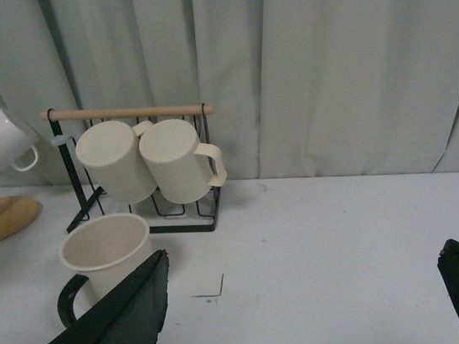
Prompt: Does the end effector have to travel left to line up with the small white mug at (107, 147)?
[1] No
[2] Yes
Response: 2

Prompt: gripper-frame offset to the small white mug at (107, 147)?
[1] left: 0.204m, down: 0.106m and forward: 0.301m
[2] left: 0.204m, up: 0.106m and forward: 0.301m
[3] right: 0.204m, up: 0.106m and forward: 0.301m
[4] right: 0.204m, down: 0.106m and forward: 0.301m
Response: 1

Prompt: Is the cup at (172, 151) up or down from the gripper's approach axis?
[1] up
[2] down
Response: 2

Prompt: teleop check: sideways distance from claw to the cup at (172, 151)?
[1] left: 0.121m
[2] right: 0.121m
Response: 1

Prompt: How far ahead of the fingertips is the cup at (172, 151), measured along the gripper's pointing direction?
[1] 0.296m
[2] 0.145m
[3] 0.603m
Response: 1

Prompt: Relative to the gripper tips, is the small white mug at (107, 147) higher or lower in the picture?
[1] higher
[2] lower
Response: 1

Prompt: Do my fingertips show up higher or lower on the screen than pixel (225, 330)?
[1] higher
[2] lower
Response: 1

